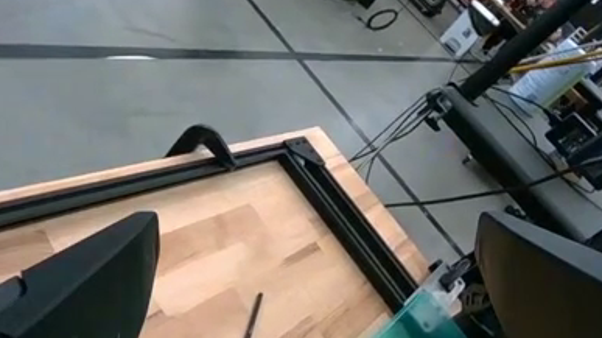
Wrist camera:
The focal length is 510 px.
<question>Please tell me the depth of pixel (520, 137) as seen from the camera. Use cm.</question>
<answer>122.2 centimeters</answer>
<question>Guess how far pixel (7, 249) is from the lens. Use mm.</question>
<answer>433 millimeters</answer>
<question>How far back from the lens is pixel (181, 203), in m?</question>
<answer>0.608 meters</answer>
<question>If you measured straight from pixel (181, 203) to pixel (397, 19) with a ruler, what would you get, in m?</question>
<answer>5.560 meters</answer>
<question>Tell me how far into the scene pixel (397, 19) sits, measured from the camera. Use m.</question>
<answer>5.736 meters</answer>
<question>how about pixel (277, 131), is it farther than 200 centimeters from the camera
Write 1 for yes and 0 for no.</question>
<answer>1</answer>
